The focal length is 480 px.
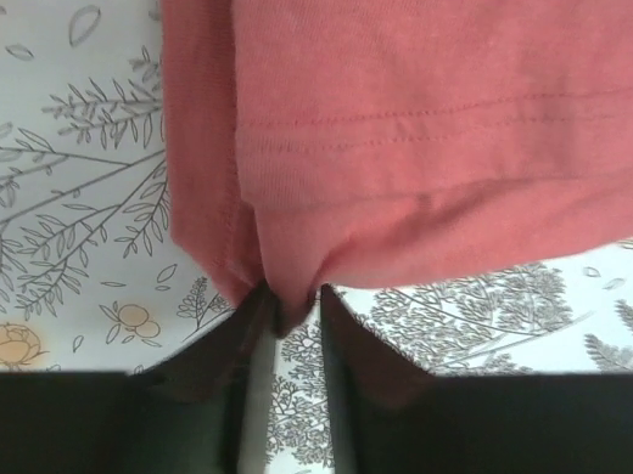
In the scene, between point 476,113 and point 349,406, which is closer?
point 349,406

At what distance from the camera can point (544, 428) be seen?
0.032 metres

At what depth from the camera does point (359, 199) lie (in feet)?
0.446

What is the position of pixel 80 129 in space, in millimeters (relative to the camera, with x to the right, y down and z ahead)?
(-64, -29, 128)

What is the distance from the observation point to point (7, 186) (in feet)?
0.438

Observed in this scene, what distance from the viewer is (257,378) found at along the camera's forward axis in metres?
0.096

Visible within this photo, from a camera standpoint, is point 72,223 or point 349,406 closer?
point 349,406

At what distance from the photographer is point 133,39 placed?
0.386 feet

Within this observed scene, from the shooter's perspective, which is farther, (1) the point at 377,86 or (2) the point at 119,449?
(1) the point at 377,86

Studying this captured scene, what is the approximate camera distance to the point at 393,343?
0.179 metres

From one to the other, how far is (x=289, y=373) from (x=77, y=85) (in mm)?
122

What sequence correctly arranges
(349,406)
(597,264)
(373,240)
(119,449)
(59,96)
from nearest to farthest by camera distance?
(119,449), (349,406), (59,96), (373,240), (597,264)

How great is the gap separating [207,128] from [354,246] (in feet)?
0.179

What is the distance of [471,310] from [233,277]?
8.8 cm

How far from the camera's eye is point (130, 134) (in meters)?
0.130

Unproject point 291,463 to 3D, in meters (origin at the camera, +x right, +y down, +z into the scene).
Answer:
(-0.011, 0.101, 0.212)

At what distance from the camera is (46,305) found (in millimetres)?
156

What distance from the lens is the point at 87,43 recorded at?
11.7cm

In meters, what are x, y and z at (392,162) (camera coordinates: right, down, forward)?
(0.021, -0.021, 0.132)

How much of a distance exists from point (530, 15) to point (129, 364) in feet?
0.551

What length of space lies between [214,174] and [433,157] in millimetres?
61

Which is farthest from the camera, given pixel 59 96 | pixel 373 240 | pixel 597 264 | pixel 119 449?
pixel 597 264

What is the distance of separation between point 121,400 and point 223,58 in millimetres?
99
